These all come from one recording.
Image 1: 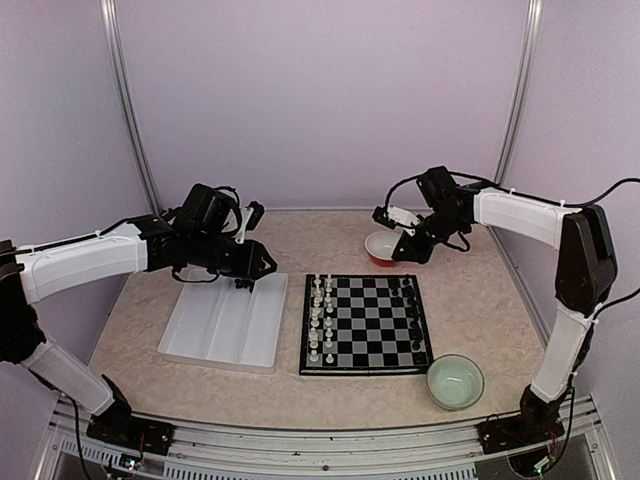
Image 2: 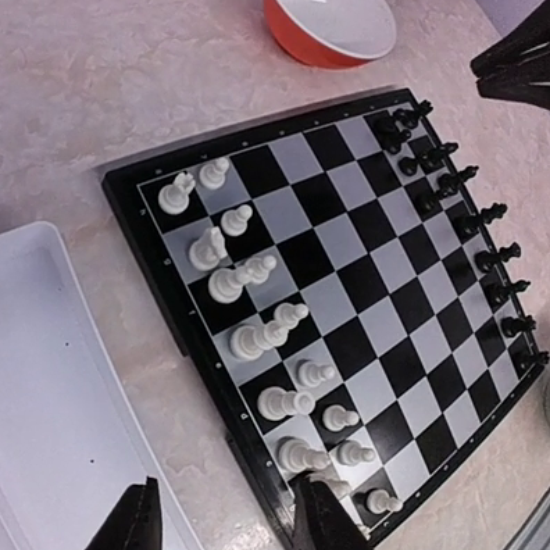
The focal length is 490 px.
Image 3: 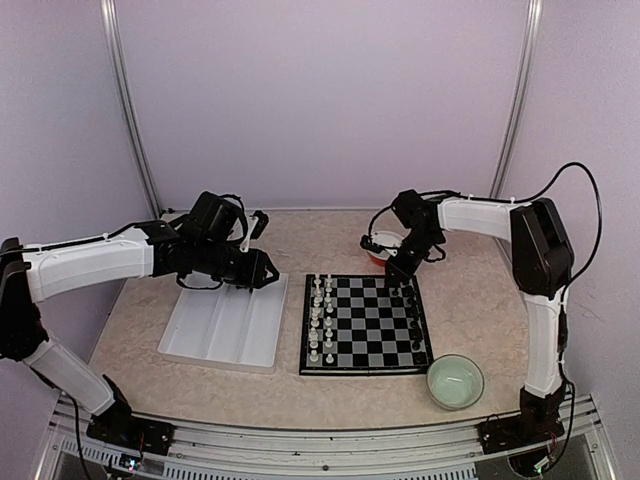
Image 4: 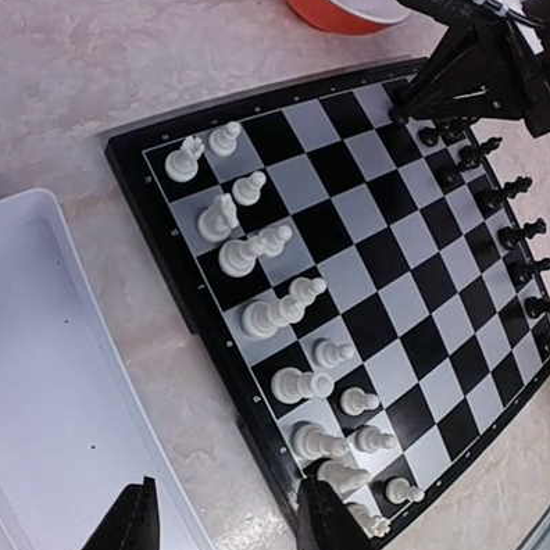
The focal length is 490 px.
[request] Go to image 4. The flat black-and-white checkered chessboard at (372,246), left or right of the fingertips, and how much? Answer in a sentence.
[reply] The left-right offset of the flat black-and-white checkered chessboard at (372,246) with respect to the end effector is 93 mm to the right.
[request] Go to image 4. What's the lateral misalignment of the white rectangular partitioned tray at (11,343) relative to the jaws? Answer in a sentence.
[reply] For the fingers to line up with the white rectangular partitioned tray at (11,343), the hand should shift 103 mm to the left.
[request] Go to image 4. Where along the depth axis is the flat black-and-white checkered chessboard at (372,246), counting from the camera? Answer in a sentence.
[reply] The flat black-and-white checkered chessboard at (372,246) lies at roughly 292 mm from the camera.
